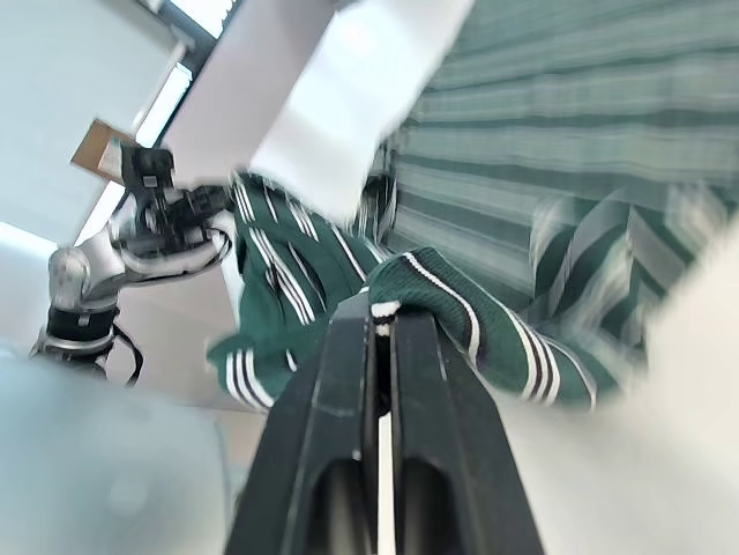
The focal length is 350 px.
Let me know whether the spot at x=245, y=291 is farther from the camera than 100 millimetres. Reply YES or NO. YES
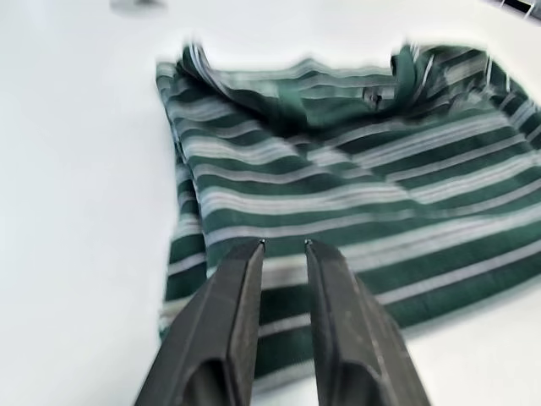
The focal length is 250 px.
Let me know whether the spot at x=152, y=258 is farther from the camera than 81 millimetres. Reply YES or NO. YES
